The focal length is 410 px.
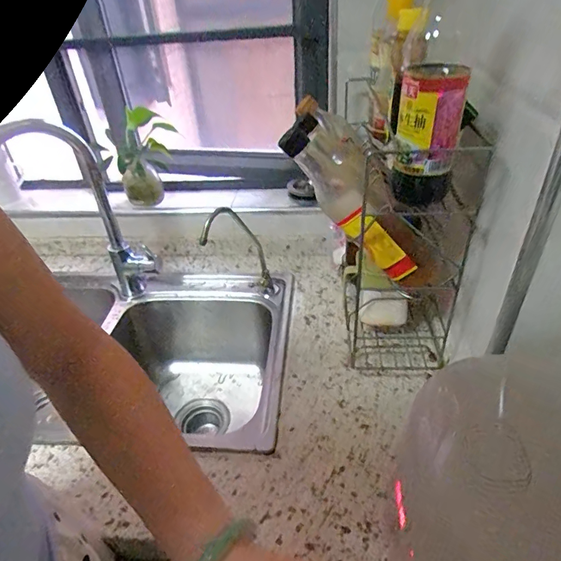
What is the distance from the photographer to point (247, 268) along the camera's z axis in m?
0.889

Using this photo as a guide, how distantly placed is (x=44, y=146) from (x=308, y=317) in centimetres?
99.6

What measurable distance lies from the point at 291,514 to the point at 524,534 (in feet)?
0.784

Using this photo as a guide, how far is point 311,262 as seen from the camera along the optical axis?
0.885 m

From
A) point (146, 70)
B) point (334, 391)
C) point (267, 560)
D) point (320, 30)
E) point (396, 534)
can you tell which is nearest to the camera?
point (267, 560)

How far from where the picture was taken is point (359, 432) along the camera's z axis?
22.17 inches

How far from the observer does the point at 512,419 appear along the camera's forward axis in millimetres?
372

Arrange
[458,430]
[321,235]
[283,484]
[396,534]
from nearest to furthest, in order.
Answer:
[458,430]
[396,534]
[283,484]
[321,235]

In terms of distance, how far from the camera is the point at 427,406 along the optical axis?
0.412 meters

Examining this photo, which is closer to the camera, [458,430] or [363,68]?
[458,430]

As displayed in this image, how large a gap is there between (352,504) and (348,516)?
15 mm

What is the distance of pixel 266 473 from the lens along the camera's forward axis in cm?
52.2

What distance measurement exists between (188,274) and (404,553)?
24.77 inches

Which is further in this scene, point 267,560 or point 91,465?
point 91,465

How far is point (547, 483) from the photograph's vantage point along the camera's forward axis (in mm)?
350

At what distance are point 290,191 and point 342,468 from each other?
0.572 meters

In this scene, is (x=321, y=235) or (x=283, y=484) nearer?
(x=283, y=484)

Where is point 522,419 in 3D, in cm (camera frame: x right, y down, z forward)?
(21.4, 12.4, 36.8)

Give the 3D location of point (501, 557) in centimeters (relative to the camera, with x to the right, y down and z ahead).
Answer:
(20.2, 25.2, 37.8)

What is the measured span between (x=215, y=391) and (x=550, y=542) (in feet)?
2.141

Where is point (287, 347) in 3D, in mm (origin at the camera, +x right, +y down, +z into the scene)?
(11, 112, 698)

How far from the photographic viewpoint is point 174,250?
3.049 ft

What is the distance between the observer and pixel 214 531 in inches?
12.41
